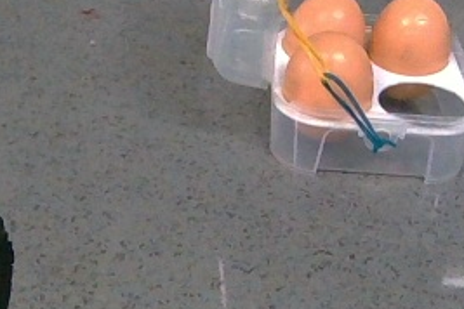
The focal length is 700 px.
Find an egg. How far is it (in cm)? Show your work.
Location: (412, 39)
Edges: (372, 34), (450, 34)
Apparent size = 450 - 372 = 78 px
Real size: about 3.9 cm
Depth = focal length * real size / apparent size = 700 * 3.9 / 78 = 35.0 cm
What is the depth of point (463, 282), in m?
0.279
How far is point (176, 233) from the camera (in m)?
0.295
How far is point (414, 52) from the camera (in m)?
0.344
